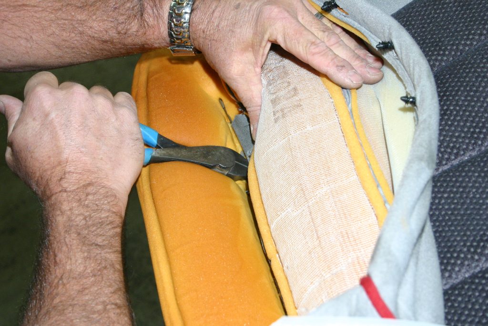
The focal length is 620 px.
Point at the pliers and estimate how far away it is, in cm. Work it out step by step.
Position in the image: (192, 154)
Edges: (144, 142), (246, 168)
Size in pixels = sqrt((246 - 144)^2 + (168 - 142)^2) = 105 px
Real size: about 8.5 cm
Distance = focal length * real size / size in pixels = 620 * 8.5 / 105 = 50.2 cm
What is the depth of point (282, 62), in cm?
48.5
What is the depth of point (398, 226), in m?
0.345
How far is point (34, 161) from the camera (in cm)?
49.1
